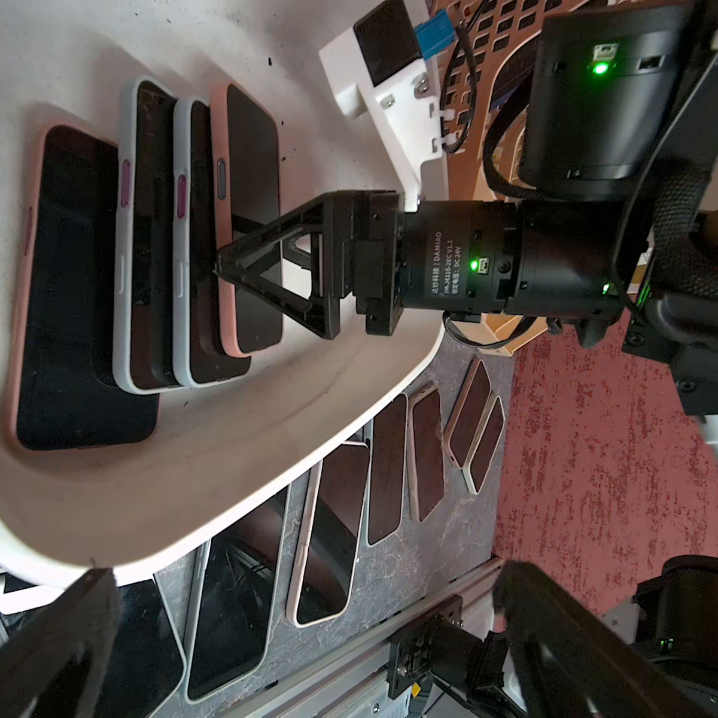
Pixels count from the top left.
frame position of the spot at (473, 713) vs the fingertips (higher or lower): lower
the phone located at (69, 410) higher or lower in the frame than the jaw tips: higher
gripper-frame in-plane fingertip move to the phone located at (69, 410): left 4.8 in, down 1.0 in
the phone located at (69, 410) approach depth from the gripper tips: 4.2 in
